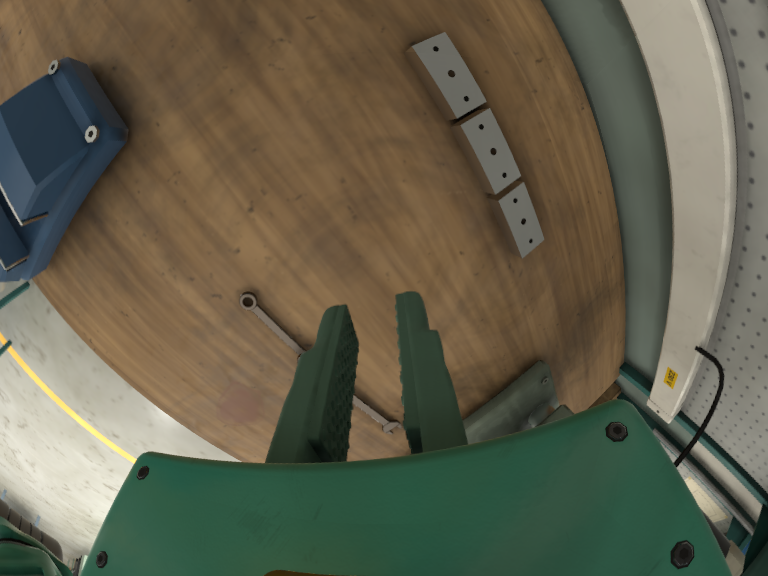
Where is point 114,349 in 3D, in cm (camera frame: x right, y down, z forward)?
(-31.9, 7.3, 25.0)

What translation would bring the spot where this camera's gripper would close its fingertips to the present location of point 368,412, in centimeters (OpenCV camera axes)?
(-1.7, 15.6, 22.7)

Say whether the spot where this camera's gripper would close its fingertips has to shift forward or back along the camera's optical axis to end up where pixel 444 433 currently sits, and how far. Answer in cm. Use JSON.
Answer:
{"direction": "back", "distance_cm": 8.7}

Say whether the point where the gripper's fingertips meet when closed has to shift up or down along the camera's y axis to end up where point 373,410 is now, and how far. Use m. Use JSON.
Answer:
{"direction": "down", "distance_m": 0.154}

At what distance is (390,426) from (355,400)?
0.276 ft

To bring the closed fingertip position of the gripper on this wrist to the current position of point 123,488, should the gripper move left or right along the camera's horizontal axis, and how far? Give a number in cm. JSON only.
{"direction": "left", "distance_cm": 5.5}

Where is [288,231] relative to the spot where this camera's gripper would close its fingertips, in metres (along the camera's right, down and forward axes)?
(-0.085, -0.060, 0.120)

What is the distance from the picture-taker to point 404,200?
0.28 m

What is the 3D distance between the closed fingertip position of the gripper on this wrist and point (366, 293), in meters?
0.17

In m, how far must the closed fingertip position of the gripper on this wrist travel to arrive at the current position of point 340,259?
0.15

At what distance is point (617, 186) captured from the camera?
353mm

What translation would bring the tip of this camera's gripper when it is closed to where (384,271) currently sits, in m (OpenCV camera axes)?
(0.004, -0.025, 0.163)

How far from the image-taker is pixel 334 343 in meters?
0.10

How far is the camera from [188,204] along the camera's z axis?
22.7 centimetres

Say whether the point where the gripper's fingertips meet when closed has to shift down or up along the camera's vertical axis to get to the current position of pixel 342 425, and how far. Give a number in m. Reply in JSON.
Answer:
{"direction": "down", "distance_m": 0.034}

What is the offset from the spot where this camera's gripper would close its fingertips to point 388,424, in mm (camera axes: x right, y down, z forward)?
(10, 185, 249)

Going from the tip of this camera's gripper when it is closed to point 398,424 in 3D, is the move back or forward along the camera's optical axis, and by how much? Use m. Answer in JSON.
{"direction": "forward", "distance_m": 0.256}

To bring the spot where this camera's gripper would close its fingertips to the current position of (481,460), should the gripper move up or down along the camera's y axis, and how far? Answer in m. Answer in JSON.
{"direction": "down", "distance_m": 0.019}
